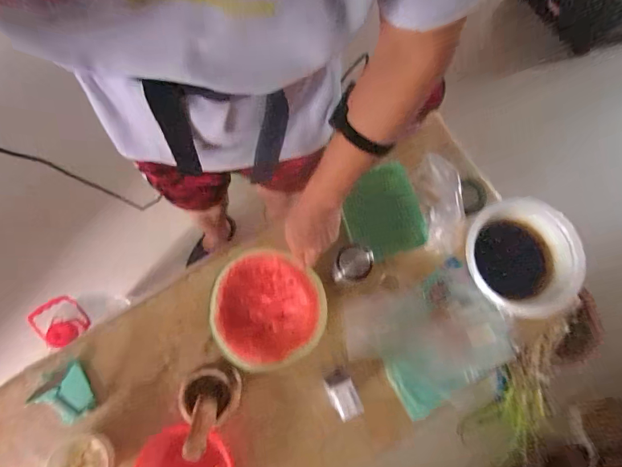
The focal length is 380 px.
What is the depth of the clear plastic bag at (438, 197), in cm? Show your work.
Endpoints: (430, 152), (452, 254)
True size ≈ 21.8 cm
Size in pixels = √((452 - 430)² + (254 - 152)²) = 104 px
Depth = focal length · true size / size in pixels = 380 · 21.8 / 104 = 79.7 cm
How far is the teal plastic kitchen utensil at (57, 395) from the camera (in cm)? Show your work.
Endpoints: (27, 402), (81, 363)
True size ≈ 12.7 cm
Size in pixels = √((81 - 27)² + (402 - 363)²) = 67 px
Depth = focal length · true size / size in pixels = 380 · 12.7 / 67 = 72.0 cm
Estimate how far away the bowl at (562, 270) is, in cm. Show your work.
Endpoints: (465, 257), (585, 257)
True size ≈ 26.3 cm
Size in pixels = 585 - 465 = 120 px
Depth = focal length · true size / size in pixels = 380 · 26.3 / 120 = 83.3 cm
